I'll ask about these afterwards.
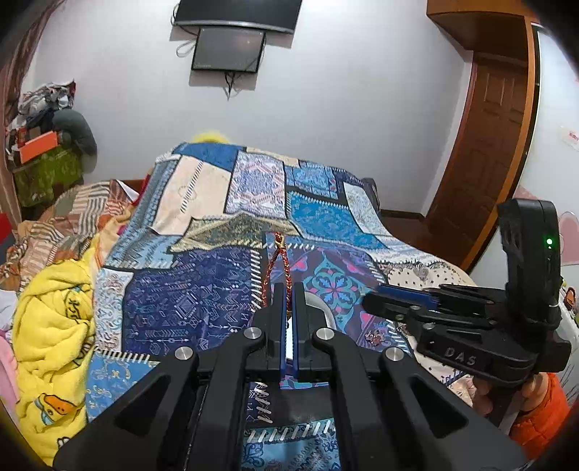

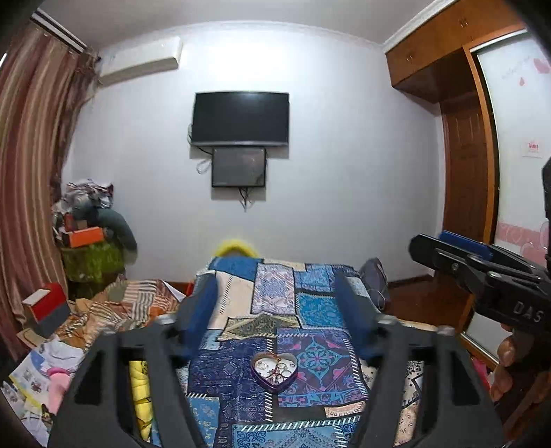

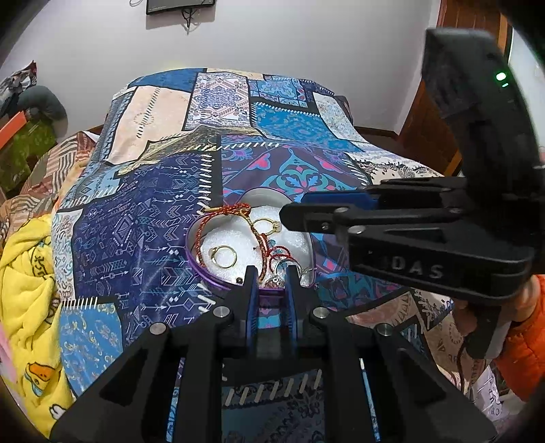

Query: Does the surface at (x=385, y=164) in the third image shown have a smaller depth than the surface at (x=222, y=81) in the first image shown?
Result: yes
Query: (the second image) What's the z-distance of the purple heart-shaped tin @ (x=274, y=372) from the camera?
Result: approx. 0.367 m
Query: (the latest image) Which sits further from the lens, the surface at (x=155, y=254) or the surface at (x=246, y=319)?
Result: the surface at (x=155, y=254)
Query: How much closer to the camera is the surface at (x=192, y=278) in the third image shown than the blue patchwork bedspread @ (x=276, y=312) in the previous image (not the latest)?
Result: 0.580 m
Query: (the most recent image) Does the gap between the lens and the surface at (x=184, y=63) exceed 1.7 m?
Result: no
